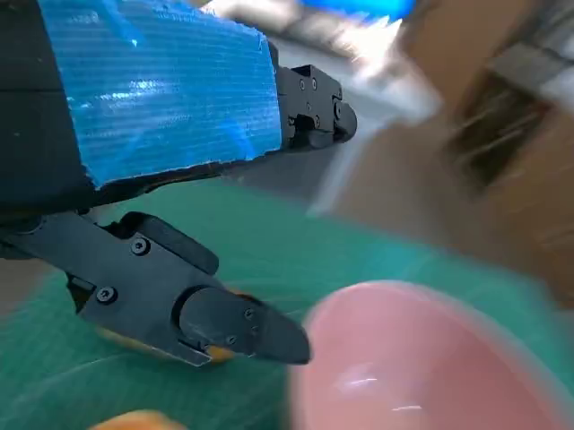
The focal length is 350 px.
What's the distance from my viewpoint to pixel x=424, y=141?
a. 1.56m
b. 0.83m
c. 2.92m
c.
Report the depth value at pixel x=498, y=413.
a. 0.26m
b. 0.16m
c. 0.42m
a.
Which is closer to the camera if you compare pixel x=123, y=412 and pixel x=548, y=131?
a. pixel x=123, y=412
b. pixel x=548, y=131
a.
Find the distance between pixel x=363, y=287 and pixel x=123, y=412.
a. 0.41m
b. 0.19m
b.
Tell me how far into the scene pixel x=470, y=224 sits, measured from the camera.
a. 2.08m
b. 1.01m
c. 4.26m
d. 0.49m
a.
